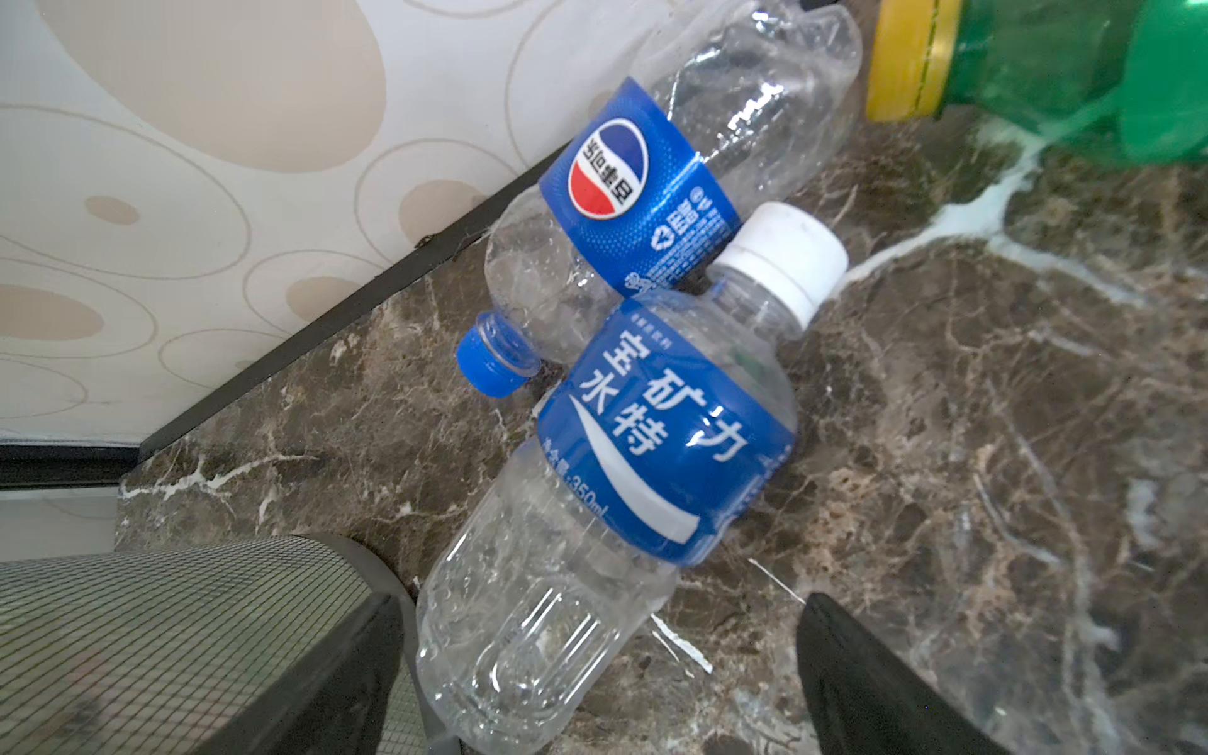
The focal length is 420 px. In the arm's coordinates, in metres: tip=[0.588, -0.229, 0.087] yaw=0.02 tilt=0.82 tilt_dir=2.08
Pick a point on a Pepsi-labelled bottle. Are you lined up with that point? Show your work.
Pepsi-labelled bottle: at (640, 195)
Where the gripper would land, going straight down: (626, 602)
Gap right in the picture ≈ 0.010 m
Gap up in the picture ≈ 0.103 m
Picture right, in the arm's axes = (cos(yaw), sin(yaw)) = (cos(0.02), sin(0.02)) = (1.000, 0.020)
Picture up, in the arm's axes = (-sin(yaw), cos(yaw)) = (-0.020, 1.000)
Move = gap right × picture right + gap up × picture up = 0.010 × (1.000, 0.020) + 0.103 × (-0.020, 1.000) = (0.008, 0.103) m
Target = tip + move = (0.588, -0.229) + (0.008, 0.103) = (0.596, -0.126) m
Distance to move = √(0.008² + 0.103²) = 0.103 m
Lined up (within 0.02 m)? 0.103 ≥ 0.02, so no
